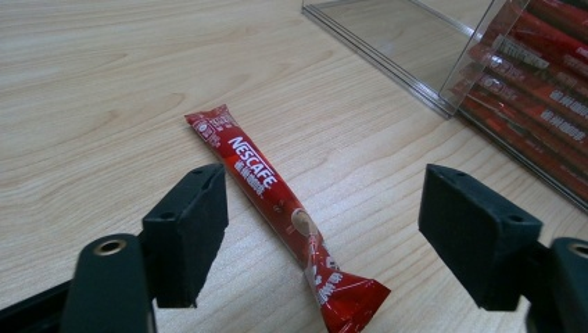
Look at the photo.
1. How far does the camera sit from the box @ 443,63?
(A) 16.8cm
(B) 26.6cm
B
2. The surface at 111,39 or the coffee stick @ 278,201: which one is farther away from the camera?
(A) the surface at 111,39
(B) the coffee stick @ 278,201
A
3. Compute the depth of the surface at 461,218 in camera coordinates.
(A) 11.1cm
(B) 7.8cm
B
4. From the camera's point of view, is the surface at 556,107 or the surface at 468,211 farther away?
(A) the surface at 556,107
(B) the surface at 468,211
A
